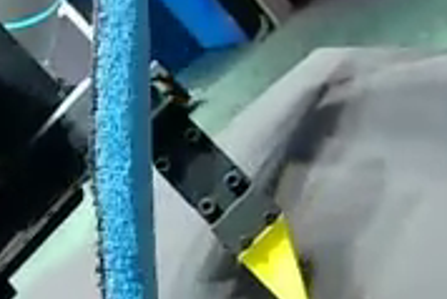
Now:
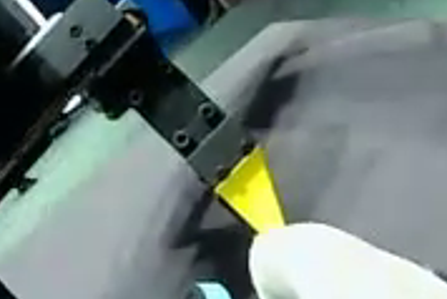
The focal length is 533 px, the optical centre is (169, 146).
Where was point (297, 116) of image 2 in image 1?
[338, 150]
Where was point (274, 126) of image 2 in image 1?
[316, 159]
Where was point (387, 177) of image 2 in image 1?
[424, 221]
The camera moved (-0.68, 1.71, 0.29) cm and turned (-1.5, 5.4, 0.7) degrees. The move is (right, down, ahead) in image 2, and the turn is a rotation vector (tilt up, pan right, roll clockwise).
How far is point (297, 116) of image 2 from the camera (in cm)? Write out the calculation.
Same point in image 1: (338, 150)
Lens distortion: too large to triangulate
Estimated depth ≈ 47.9 cm
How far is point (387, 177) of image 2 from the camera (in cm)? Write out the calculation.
Same point in image 1: (424, 221)
Lens distortion: too large to triangulate
Estimated depth ≈ 30.6 cm
